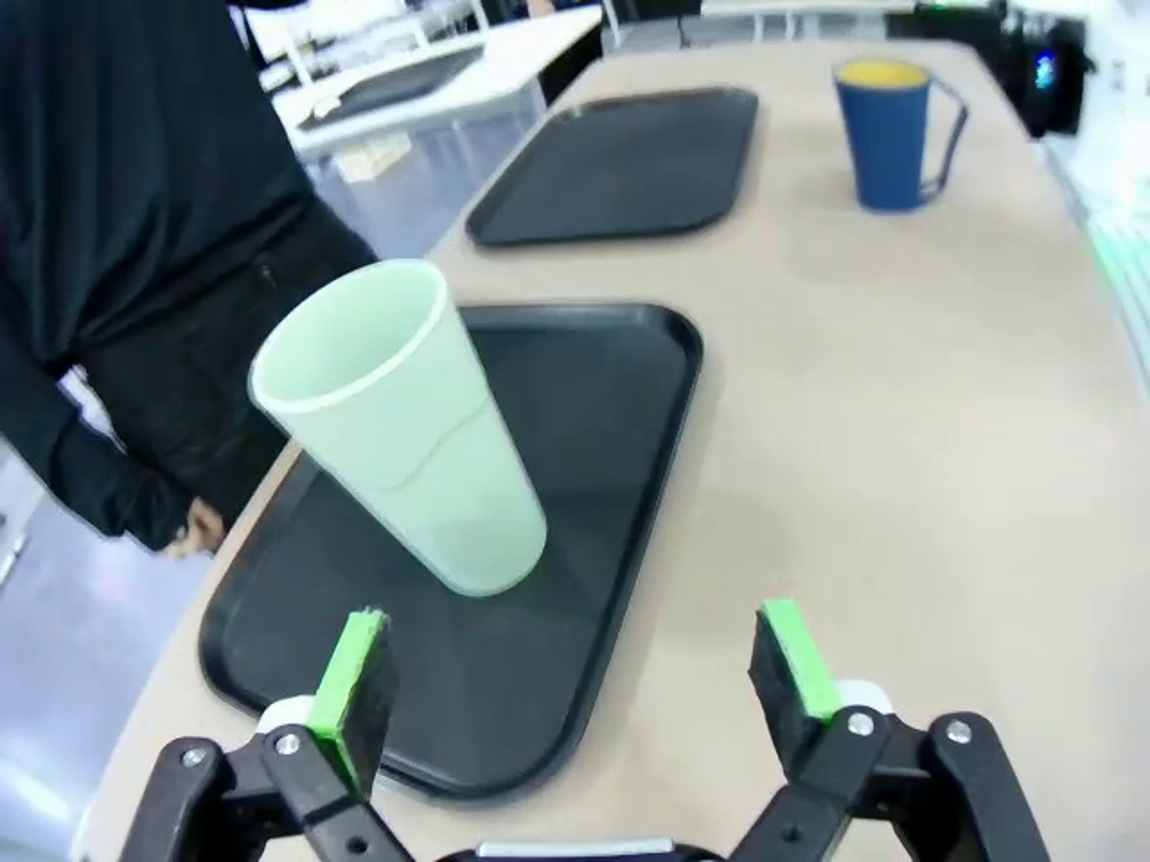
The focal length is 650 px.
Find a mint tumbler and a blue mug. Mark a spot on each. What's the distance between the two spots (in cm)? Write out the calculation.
Mint tumbler: pixel (405, 433), depth ≈ 23.4 cm
Blue mug: pixel (890, 131), depth ≈ 40.6 cm
Offset across the image ≈ 37.5 cm
Depth offset = 40.6 − 23.4 = 17.2 cm
Distance = √(offset across the image² + depth offset²) = √(37.5² + 17.2²) = 41.3 cm
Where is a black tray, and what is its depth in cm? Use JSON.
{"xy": [620, 451], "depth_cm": 37.4}
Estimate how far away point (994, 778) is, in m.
0.072
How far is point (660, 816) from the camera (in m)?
0.241
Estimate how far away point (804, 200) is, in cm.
50.3
